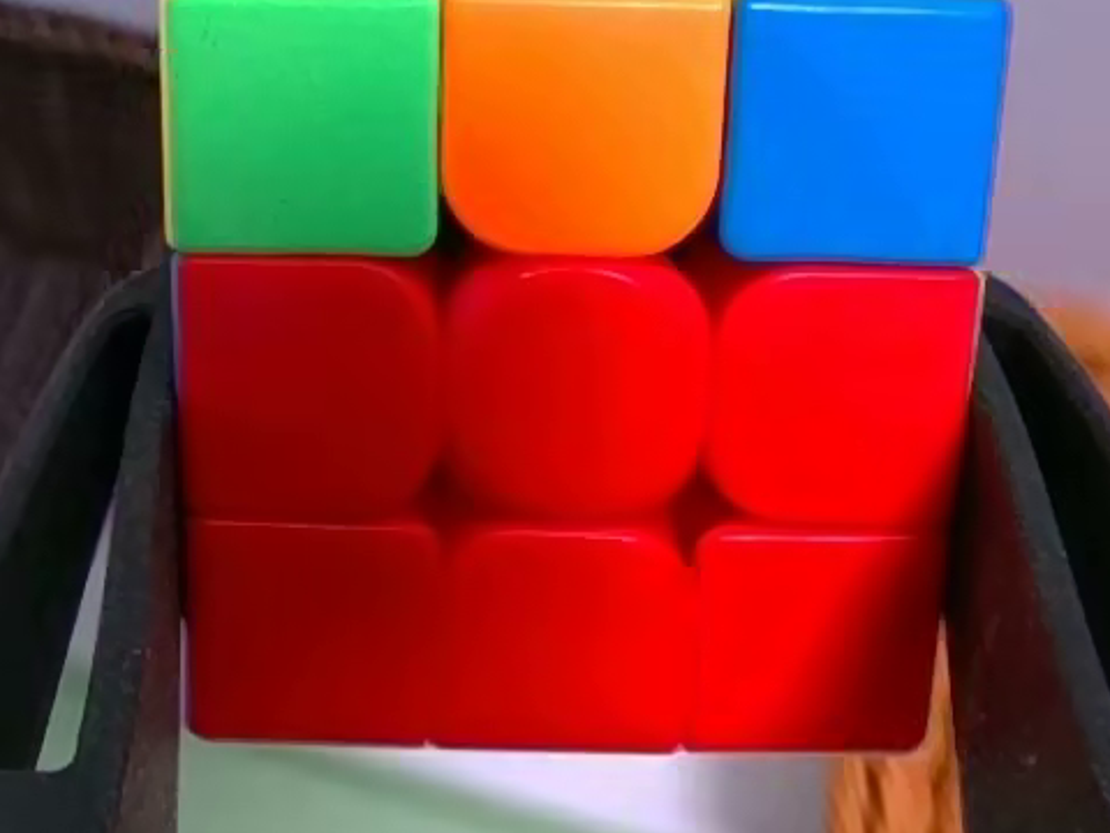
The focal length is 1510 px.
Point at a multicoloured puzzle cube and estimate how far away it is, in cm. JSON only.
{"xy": [574, 456], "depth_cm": 11.5}
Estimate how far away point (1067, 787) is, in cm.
8.7
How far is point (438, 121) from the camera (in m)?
0.109
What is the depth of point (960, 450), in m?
0.115
